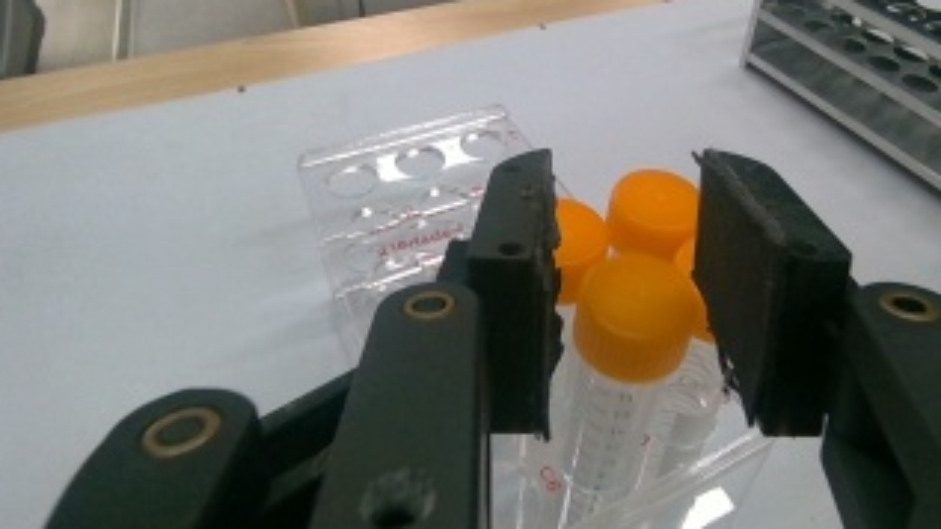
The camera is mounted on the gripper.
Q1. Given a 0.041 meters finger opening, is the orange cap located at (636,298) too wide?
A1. no

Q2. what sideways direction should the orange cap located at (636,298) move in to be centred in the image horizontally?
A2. left

